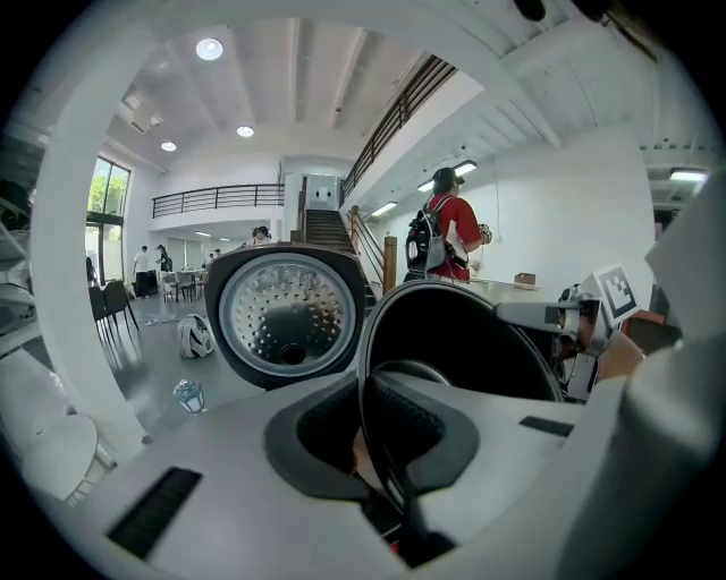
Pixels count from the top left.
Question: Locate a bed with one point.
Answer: Not in frame

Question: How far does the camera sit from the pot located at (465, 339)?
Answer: 6.8 inches

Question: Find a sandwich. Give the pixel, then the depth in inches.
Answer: Not in this picture

